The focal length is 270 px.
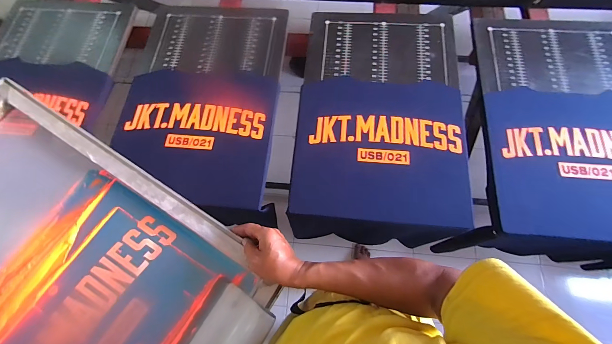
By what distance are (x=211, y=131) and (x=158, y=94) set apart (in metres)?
0.190

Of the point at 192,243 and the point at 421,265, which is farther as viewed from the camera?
the point at 192,243

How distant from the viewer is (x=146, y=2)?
82.6cm

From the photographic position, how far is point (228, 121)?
0.685 meters

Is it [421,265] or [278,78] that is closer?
[421,265]

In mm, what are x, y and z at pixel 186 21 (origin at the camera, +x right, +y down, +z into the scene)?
(-353, -444, 799)

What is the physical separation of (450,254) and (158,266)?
130.0cm

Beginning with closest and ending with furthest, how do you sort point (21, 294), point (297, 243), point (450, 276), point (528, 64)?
point (450, 276)
point (21, 294)
point (528, 64)
point (297, 243)

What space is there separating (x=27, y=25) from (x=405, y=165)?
116.2cm

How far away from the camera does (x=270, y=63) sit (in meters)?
0.734

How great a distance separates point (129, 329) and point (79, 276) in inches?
4.92

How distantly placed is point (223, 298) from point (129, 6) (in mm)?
884

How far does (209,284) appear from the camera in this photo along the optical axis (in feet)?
1.558

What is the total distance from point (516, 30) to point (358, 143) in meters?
0.544

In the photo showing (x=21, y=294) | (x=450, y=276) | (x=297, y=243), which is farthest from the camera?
(x=297, y=243)

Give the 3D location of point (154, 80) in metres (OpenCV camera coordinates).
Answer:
(-0.409, -0.248, 0.730)

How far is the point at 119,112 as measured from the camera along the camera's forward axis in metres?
0.699

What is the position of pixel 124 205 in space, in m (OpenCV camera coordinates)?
(-0.332, 0.062, 0.497)

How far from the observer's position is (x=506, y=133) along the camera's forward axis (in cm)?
65.0

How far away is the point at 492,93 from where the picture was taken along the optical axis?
2.245 feet

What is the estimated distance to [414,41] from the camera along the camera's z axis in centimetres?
73.2

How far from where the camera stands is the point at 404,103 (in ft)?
2.270

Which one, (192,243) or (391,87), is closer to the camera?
(192,243)
